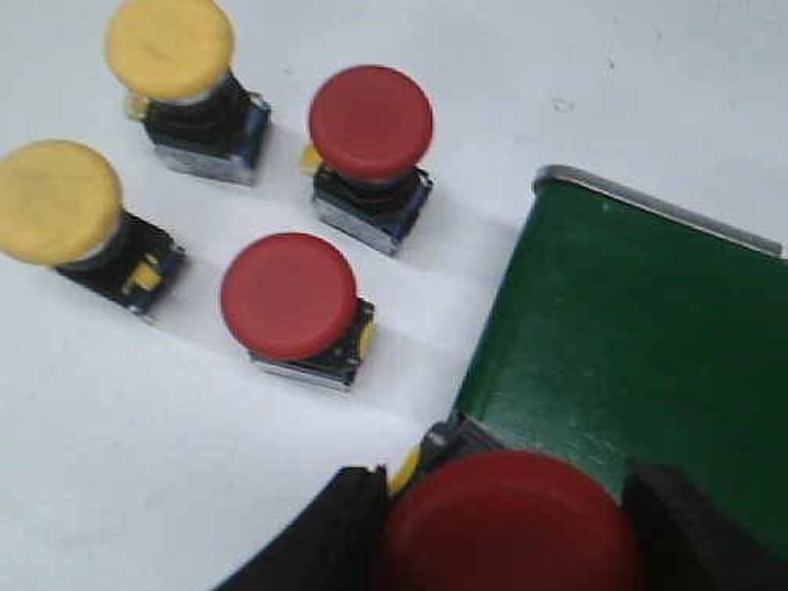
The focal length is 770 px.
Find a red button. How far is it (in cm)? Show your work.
Position in the image: (290, 301)
Opposite edges: (221, 303), (355, 288)
Size in the image = √((355 - 221)² + (303 - 288)²) = 135 px
Physical size ≈ 3.7 cm
Depth = focal length · physical size / size in the image = 770 · 3.7 / 135 = 21.1 cm
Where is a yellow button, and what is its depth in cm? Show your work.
Position in the image: (60, 188)
Opposite edges: (61, 140), (61, 264)
Size in the image = 264 - 140 = 124 px
Physical size ≈ 3.7 cm
Depth = focal length · physical size / size in the image = 770 · 3.7 / 124 = 23.0 cm
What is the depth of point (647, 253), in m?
0.240
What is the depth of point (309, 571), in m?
0.086
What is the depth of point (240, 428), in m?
0.282
